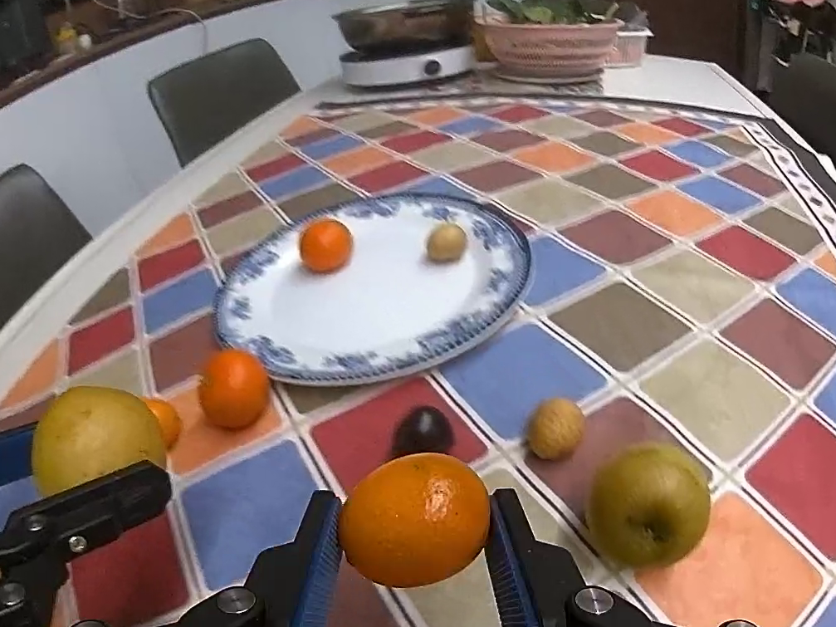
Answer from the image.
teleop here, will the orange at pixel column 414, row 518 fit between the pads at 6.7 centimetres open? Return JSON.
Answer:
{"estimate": true}
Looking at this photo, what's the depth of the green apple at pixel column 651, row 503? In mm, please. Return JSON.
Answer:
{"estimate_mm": 158}
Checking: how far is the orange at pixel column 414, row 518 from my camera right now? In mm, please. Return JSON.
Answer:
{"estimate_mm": 101}
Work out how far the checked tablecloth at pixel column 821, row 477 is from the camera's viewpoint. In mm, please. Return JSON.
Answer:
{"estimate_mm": 187}
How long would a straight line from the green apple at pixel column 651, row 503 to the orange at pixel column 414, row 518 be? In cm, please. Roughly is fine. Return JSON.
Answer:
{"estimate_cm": 10}
